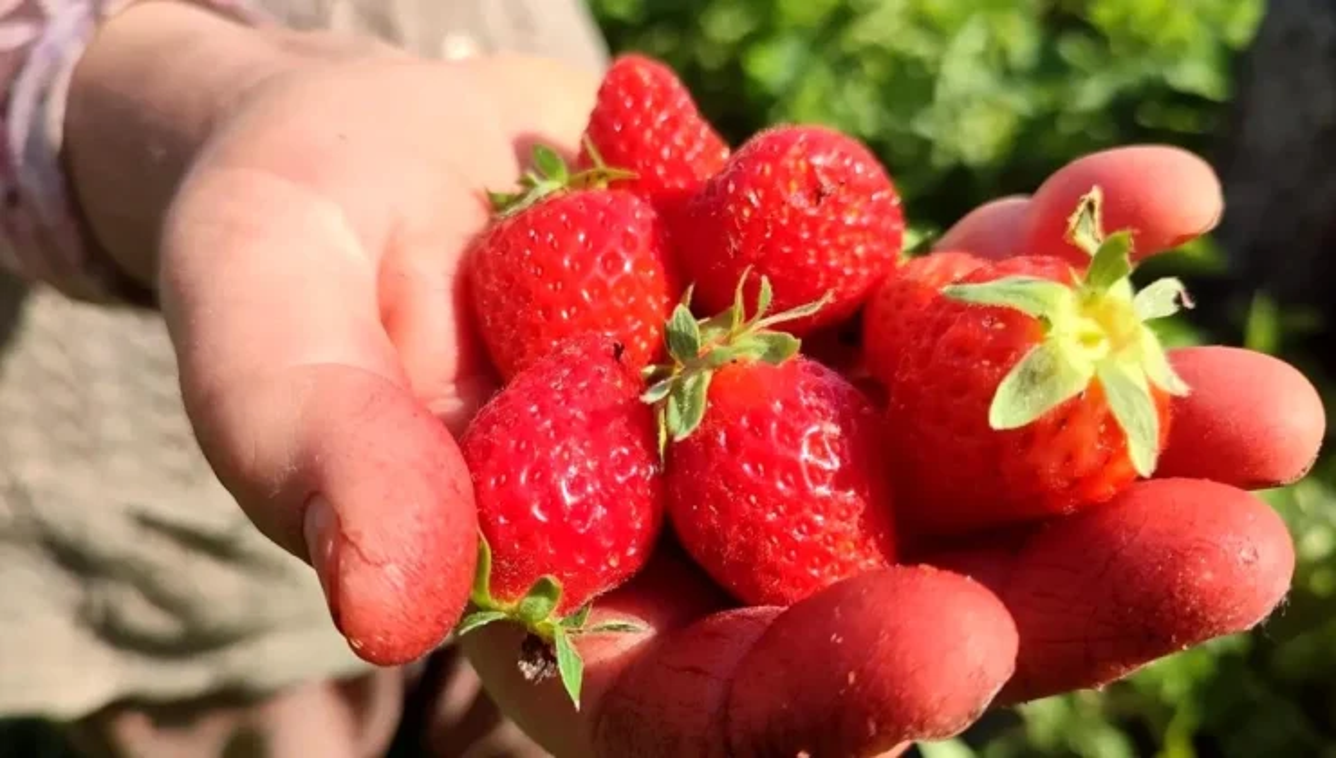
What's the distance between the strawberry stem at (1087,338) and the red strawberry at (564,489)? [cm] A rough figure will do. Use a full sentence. The real-world distance between the strawberry stem at (1087,338) and the red strawberry at (564,489) is approximately 6cm.
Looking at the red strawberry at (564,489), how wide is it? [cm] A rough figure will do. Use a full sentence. The span of the red strawberry at (564,489) from edge to edge is 2cm.
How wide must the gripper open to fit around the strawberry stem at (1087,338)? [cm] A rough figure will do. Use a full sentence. The real width of the strawberry stem at (1087,338) is roughly 3cm.
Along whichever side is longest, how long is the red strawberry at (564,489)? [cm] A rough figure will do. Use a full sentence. The longest measurement of the red strawberry at (564,489) is around 4cm.
